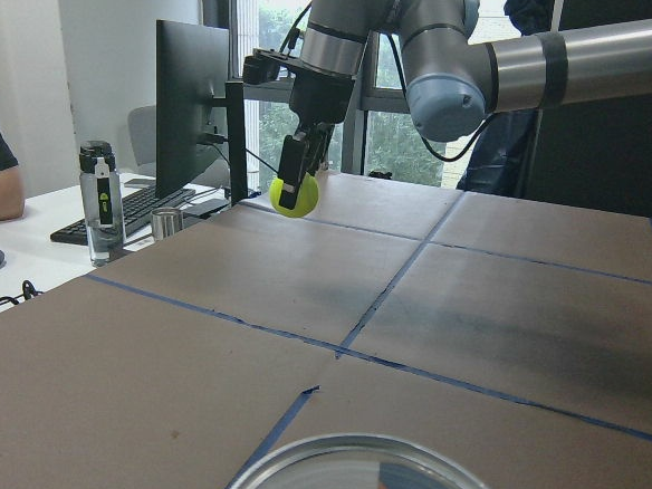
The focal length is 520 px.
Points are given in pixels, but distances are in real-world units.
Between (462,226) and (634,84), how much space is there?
0.539 metres

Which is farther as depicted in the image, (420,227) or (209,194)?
(209,194)

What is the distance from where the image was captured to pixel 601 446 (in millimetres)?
462

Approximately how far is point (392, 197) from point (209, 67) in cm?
50.3

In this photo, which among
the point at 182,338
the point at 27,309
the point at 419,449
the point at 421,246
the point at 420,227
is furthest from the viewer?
the point at 420,227

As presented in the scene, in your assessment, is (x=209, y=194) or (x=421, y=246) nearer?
(x=421, y=246)

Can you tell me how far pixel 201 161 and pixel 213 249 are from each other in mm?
395

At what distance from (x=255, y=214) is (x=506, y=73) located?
24.67 inches

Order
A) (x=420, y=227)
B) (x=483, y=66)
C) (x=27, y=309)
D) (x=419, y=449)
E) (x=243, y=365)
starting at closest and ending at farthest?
(x=419, y=449) → (x=483, y=66) → (x=243, y=365) → (x=27, y=309) → (x=420, y=227)

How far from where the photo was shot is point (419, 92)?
513 millimetres

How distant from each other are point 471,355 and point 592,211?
2.461 ft

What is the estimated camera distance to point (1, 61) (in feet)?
7.007

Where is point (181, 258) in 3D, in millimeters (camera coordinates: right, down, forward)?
(-228, 22, 818)

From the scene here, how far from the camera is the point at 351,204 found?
1137 millimetres

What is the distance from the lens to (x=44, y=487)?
39.1 centimetres

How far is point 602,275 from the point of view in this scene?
2.719ft

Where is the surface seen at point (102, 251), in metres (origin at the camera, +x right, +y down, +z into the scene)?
(-0.423, 0.014, 0.979)

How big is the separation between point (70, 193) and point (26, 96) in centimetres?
101.6

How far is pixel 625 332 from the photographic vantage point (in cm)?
66.1

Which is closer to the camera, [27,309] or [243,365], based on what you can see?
[243,365]

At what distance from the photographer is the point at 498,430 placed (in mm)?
477

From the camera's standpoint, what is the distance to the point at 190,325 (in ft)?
2.062

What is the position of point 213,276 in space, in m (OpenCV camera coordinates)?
(-0.165, 0.047, 0.762)
